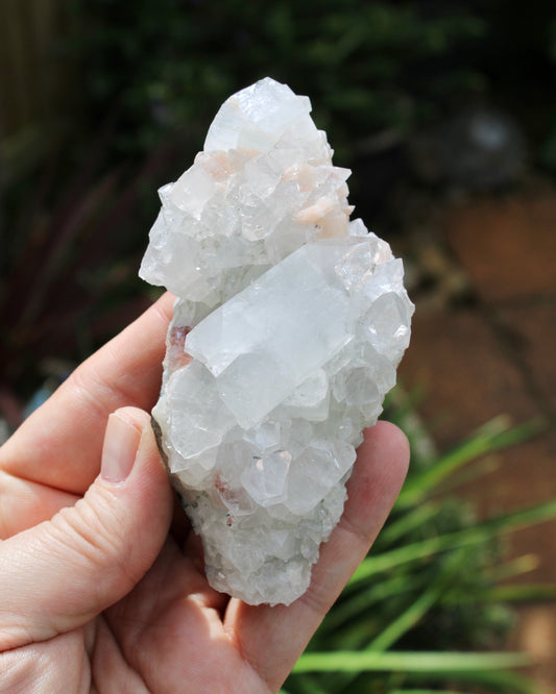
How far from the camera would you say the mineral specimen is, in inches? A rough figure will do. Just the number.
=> 10
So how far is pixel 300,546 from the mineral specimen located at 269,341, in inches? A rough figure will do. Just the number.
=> 2
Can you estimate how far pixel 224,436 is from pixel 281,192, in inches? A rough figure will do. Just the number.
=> 2
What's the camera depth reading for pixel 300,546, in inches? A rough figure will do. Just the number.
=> 10
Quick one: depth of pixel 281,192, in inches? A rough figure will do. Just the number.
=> 10
